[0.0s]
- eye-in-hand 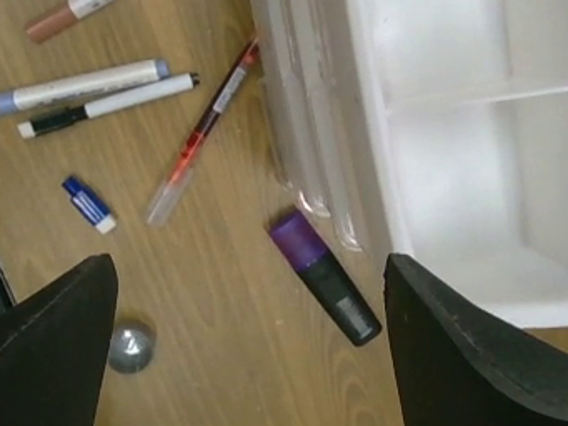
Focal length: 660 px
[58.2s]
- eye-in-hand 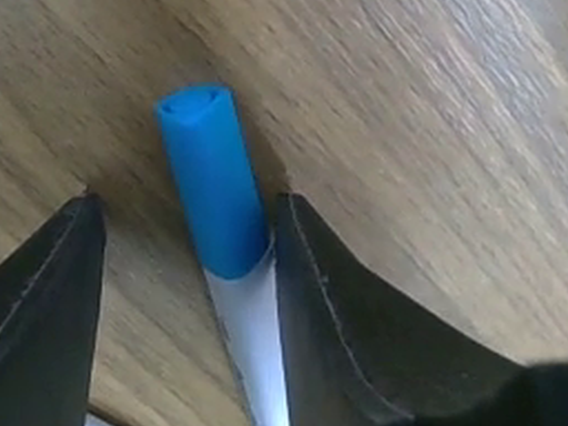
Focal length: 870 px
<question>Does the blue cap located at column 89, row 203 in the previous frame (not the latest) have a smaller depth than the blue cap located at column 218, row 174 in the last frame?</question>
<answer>no</answer>
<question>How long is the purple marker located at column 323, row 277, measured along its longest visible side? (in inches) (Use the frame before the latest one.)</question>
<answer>4.3 in</answer>
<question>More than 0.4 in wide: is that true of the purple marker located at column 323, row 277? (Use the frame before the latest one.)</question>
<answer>yes</answer>
